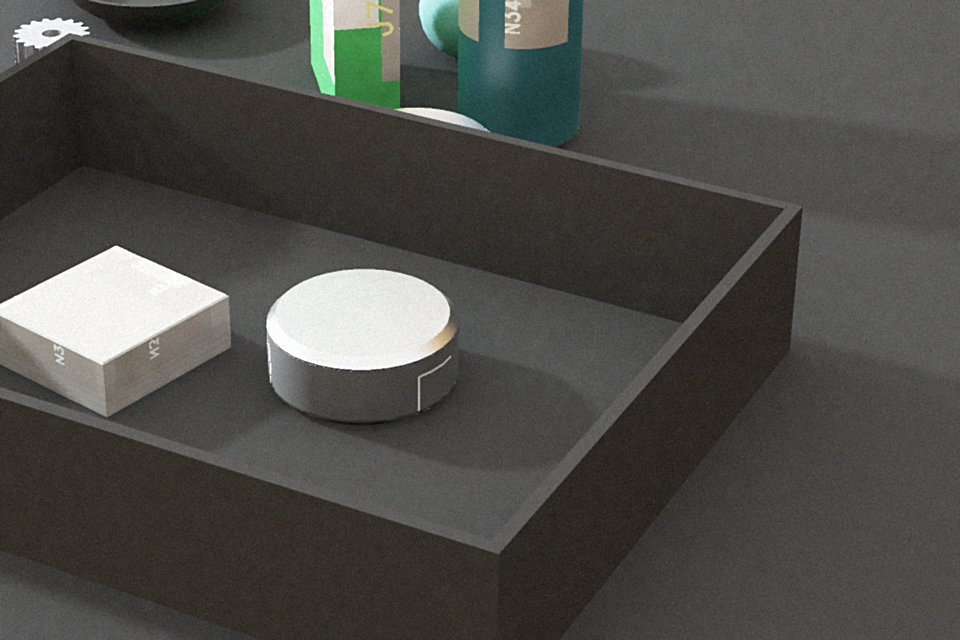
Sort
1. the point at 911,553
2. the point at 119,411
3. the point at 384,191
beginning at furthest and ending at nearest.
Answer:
the point at 384,191
the point at 119,411
the point at 911,553

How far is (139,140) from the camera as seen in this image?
1.23m

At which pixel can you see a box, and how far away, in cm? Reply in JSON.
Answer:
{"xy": [112, 330], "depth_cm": 105.3}

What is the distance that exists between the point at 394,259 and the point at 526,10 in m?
0.16

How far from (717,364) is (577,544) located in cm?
13.8

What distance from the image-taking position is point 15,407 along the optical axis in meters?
0.92

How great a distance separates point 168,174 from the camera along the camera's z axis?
4.033 ft

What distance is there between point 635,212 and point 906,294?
5.79 inches

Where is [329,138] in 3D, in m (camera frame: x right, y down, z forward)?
(-0.074, -0.089, 1.169)

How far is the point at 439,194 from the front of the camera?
115.3cm

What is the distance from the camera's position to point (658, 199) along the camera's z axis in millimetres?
1096

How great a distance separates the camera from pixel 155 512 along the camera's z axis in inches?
35.87

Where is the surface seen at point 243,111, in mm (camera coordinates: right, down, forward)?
(-118, -104, 1187)

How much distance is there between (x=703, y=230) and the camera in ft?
3.58

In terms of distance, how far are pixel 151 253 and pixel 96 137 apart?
0.327 feet

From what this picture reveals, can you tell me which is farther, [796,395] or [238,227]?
[238,227]

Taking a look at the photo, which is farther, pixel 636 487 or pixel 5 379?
pixel 5 379

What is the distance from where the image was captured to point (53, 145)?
4.024 ft
